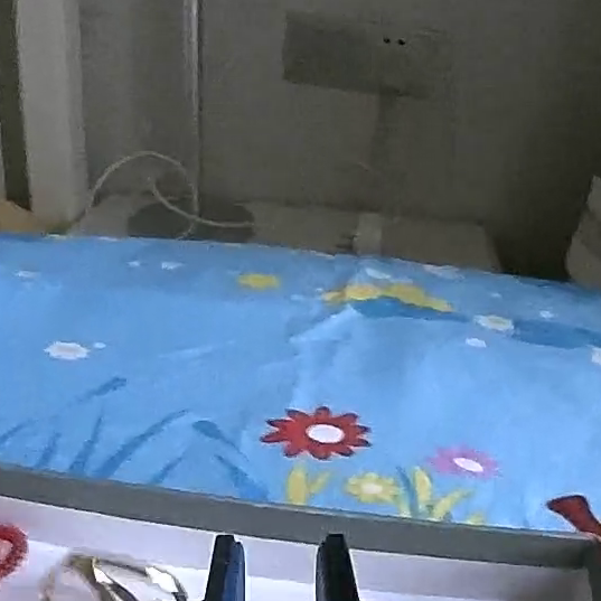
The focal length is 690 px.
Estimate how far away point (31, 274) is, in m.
0.374
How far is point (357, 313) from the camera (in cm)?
35.1
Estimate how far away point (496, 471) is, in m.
0.261
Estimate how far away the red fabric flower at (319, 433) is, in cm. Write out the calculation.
Real span: about 4.4 cm
Edges: (261, 439), (368, 428)
Span in the image = sqrt((368 - 261)^2 + (439 - 428)^2) = 108 px
Depth = focal length * real span / span in the image = 690 * 4.4 / 108 = 28.1 cm
